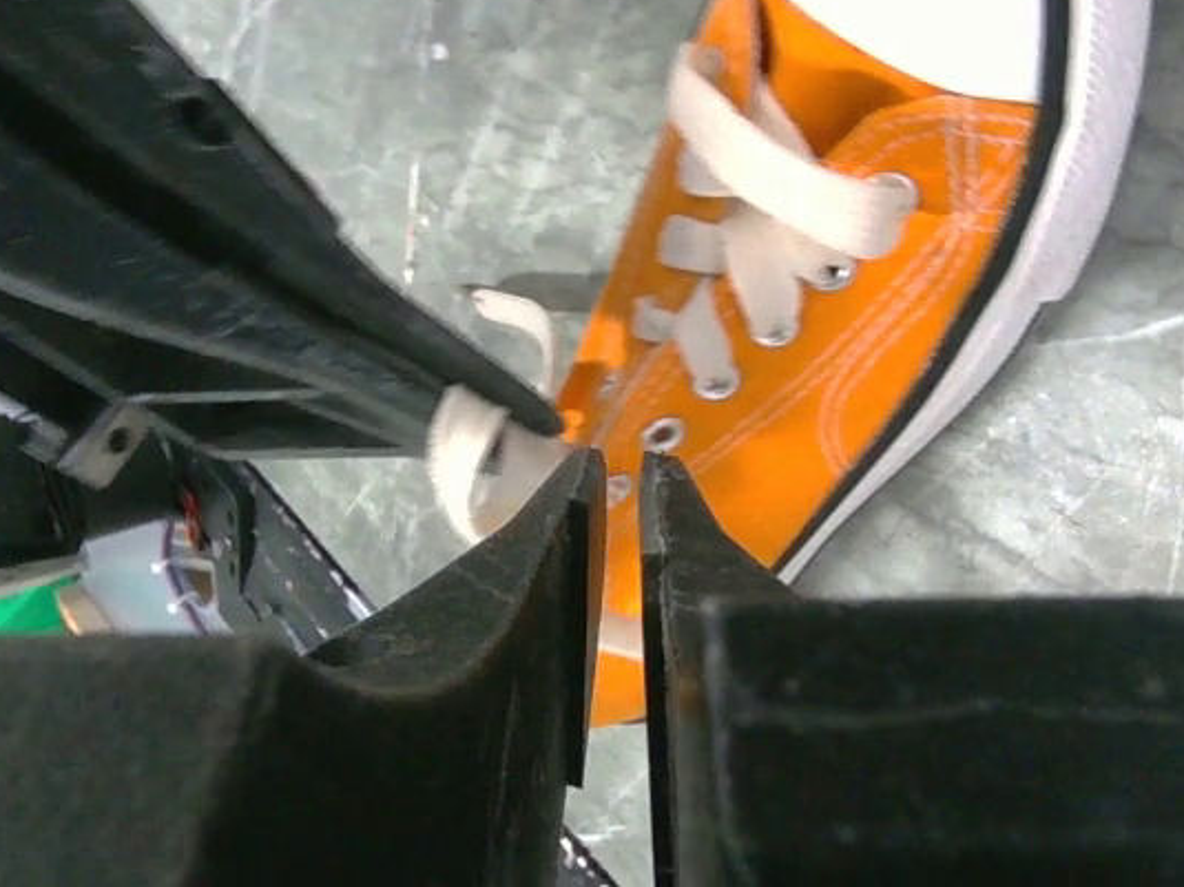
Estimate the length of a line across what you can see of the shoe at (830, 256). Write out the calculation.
Physical size ≈ 7.9 cm
Endpoints: (660, 151), (1002, 364)
Apparent size = √((1002 - 660)² + (364 - 151)²) = 403 px
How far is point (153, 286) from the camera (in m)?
0.154
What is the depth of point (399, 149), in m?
0.353
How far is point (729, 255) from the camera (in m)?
0.178
